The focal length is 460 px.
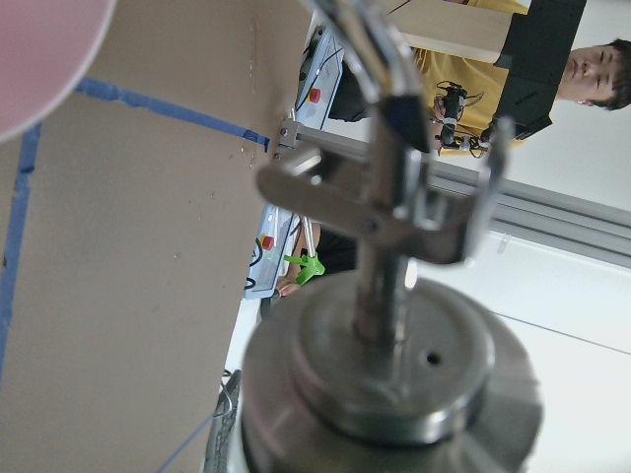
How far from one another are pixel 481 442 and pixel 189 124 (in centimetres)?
33.2

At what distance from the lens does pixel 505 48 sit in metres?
1.117

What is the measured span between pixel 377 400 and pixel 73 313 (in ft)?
0.840

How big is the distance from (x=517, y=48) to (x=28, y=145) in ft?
3.814

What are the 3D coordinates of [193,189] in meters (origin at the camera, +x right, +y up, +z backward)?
(-0.112, 0.042, -0.417)

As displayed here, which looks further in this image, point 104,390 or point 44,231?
point 104,390

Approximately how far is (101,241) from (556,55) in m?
1.160

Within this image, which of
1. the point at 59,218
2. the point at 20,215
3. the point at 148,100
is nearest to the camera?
the point at 20,215

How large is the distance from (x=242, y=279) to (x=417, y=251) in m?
0.534

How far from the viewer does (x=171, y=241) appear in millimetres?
405

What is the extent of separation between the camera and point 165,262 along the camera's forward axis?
1.331 feet

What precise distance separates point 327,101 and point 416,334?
103.5 cm

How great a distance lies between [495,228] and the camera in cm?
54.1

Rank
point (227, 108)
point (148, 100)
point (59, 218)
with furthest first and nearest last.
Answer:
point (227, 108) > point (148, 100) > point (59, 218)

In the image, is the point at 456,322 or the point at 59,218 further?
the point at 59,218

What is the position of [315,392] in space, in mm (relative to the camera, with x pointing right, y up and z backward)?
(0, -43, -125)

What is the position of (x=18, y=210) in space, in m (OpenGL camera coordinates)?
(-0.155, 0.013, -0.235)

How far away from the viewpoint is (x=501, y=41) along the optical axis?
3.665 feet

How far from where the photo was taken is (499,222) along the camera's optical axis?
53.9cm

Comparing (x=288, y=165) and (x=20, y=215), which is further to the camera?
(x=20, y=215)

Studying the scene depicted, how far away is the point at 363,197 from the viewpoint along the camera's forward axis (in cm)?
12.3

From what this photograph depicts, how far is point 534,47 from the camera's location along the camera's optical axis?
3.630ft

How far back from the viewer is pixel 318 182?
13.6 centimetres
